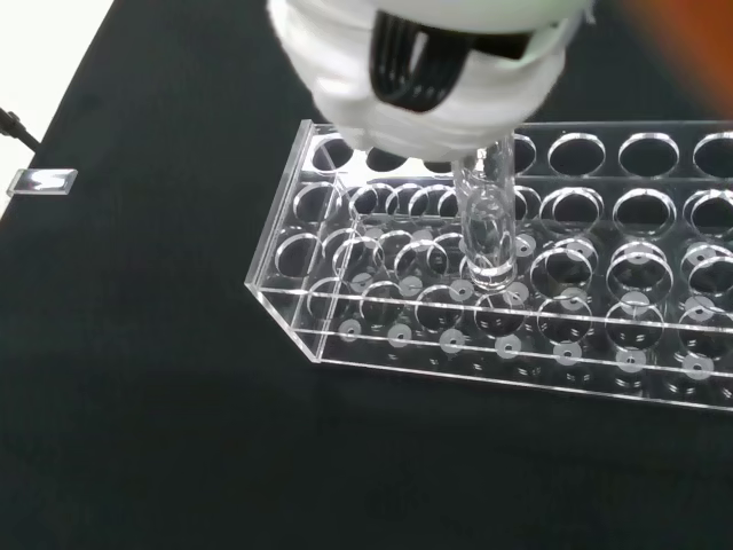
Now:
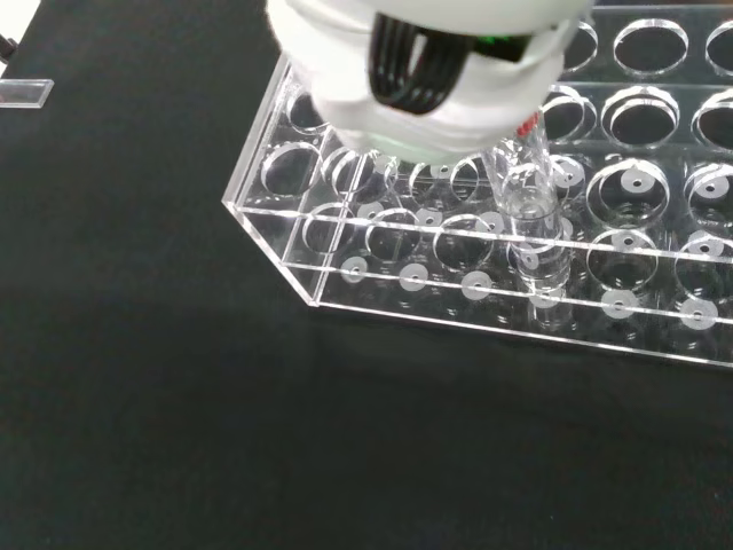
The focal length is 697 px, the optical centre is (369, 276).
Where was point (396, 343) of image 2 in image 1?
[387, 392]
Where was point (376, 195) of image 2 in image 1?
[366, 267]
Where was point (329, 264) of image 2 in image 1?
[327, 328]
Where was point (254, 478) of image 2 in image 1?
[271, 513]
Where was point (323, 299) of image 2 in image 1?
[324, 356]
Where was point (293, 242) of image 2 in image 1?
[299, 311]
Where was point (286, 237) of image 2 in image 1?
[294, 308]
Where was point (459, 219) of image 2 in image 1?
[435, 289]
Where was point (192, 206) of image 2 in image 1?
[207, 279]
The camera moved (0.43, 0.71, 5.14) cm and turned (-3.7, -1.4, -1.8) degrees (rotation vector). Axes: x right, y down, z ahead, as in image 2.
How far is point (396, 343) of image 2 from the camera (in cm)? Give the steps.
In image 1: (387, 392)
Lens distortion: small
Corrected for the turn = (387, 392) rotated by (3.7, 1.4, 1.8) degrees = (401, 347)
Parallax in x = 401 - 396 = 5 px, too small to triangulate
Depth ≈ 25.4 cm
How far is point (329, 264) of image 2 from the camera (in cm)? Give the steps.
In image 1: (327, 328)
Lens distortion: small
Corrected for the turn = (327, 328) rotated by (3.7, 1.4, 1.8) degrees = (343, 282)
Parallax in y = 282 - 264 = 18 px
Pixels from centre = 282 - 276 = 6 px
Depth = (focal length × move down - pixels from centre × move ahead) / parallax = (697 × 0.71 - 6 × 5.14) / 18 = (494.87 - 30.84) / 18 = 464.03 / 18 = 25.8 cm
